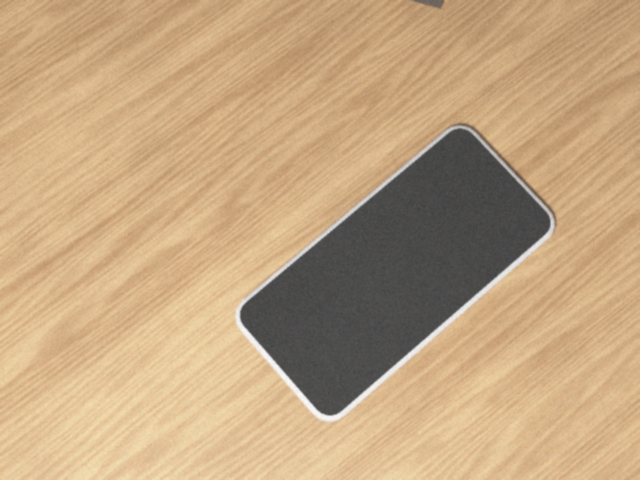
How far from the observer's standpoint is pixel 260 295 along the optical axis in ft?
2.417

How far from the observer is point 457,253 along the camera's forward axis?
74.3cm

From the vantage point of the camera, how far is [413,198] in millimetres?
751

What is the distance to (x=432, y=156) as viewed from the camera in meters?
0.757

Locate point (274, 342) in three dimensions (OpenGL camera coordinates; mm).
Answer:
(-22, -51, -730)

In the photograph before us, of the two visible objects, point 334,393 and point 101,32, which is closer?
point 334,393

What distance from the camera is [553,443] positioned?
72.7 centimetres

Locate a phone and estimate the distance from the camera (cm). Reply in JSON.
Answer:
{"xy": [394, 272], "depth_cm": 74.1}

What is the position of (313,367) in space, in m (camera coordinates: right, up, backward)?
(-0.003, -0.063, -0.727)

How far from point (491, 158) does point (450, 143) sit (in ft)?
0.073

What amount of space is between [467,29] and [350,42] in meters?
0.063

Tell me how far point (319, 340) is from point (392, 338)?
0.119 feet

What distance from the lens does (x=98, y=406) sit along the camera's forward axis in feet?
2.393

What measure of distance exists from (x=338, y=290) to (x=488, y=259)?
0.077 meters

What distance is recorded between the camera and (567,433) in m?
0.728

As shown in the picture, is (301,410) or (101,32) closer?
(301,410)

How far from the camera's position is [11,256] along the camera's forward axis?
749 millimetres
